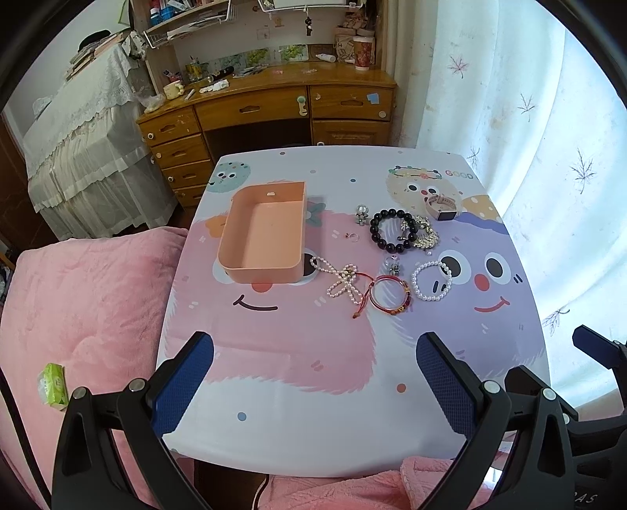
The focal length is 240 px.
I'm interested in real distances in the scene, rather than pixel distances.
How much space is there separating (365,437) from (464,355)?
0.601 feet

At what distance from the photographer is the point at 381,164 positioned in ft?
1.662

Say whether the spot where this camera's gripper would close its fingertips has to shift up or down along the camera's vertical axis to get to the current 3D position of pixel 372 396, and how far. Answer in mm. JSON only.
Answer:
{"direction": "down", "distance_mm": 133}

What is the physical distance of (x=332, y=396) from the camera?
0.914 ft

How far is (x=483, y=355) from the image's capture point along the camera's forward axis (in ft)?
0.919

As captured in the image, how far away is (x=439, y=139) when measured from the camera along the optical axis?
1.854ft

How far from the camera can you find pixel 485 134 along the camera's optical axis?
394 millimetres

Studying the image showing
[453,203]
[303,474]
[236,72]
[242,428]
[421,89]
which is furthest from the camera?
[236,72]

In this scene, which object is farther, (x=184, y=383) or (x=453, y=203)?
(x=453, y=203)

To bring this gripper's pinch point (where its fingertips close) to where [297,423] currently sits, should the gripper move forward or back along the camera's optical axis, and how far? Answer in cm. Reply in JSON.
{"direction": "forward", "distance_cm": 13.1}

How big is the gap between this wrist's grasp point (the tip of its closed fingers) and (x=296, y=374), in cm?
19.9

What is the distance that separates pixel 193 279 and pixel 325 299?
0.228m

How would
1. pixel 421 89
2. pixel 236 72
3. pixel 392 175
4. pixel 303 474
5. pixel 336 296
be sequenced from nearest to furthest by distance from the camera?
pixel 303 474
pixel 336 296
pixel 392 175
pixel 421 89
pixel 236 72

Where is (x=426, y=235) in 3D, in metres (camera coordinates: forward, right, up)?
(0.394, 0.204, 0.055)

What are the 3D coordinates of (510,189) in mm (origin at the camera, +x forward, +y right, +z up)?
(362, 419, 162)

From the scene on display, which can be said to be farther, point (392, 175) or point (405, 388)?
point (392, 175)

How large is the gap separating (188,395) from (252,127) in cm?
112.9

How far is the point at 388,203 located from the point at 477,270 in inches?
8.29

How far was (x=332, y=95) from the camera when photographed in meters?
0.772

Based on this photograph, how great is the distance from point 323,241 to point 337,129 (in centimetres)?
74.6

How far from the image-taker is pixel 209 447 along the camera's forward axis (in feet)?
0.794

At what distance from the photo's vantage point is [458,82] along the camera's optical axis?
402 millimetres

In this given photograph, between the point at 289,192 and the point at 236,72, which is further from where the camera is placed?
the point at 236,72

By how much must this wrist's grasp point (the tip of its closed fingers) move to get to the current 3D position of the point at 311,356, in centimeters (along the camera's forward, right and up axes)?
(17.8, -0.1, -8.6)

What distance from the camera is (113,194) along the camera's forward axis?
3.405 ft

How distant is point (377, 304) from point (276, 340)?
0.496 feet

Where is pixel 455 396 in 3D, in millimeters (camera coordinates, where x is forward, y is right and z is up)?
(70, 54, -49)
